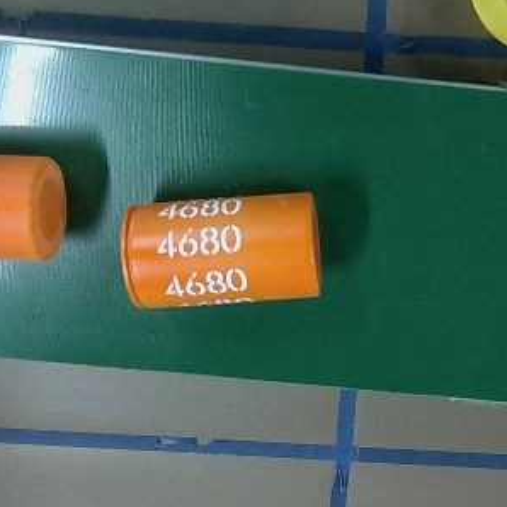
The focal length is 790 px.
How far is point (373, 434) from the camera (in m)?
0.470
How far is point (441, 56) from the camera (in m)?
0.409
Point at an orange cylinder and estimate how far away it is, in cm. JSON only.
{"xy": [218, 249], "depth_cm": 33.5}
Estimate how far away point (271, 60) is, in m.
0.410
